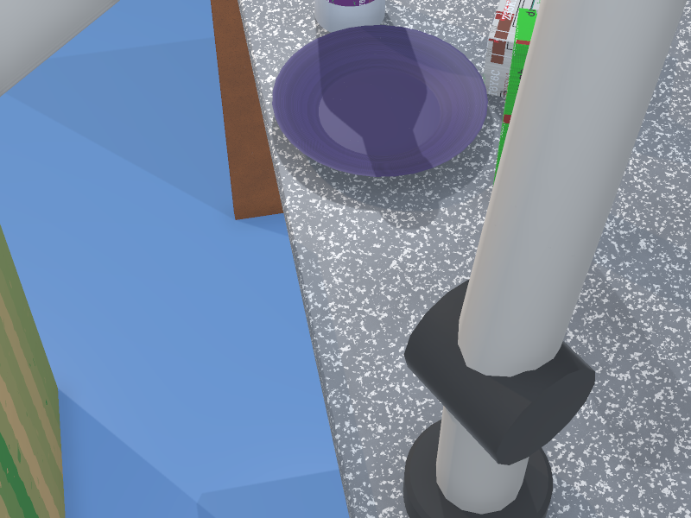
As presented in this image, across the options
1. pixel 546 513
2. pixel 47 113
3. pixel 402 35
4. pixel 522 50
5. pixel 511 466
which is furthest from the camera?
pixel 47 113

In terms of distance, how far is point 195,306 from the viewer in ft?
6.811

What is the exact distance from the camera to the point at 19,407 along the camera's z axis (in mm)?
1567

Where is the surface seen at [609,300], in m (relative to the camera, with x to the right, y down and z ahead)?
(0.232, 0.037, 1.058)

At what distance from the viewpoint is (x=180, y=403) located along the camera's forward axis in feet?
6.415

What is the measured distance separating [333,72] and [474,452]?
1.723 ft

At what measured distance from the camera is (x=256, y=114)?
1997 millimetres

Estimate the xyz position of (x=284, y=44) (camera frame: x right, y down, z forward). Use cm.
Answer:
(-6.4, -22.6, 126.4)

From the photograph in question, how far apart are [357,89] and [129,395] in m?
0.922

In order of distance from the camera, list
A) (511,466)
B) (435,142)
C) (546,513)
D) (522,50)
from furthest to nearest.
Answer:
(435,142), (522,50), (546,513), (511,466)

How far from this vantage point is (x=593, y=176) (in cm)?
62.3

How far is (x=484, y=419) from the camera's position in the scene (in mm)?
758

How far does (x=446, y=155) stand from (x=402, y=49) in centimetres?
16.1

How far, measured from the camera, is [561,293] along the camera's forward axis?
0.694m

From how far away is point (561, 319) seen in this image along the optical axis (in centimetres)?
71.9

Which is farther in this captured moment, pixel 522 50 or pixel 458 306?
pixel 522 50

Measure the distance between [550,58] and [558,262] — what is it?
0.442ft

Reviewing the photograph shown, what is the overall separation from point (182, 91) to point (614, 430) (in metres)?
1.599

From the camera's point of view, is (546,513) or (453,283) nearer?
(546,513)

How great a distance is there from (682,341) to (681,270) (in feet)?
0.255

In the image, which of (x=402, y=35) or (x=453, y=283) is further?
(x=402, y=35)

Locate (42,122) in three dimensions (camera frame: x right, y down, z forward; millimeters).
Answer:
(-592, -268, 2349)

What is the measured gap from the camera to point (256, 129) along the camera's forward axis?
6.643ft
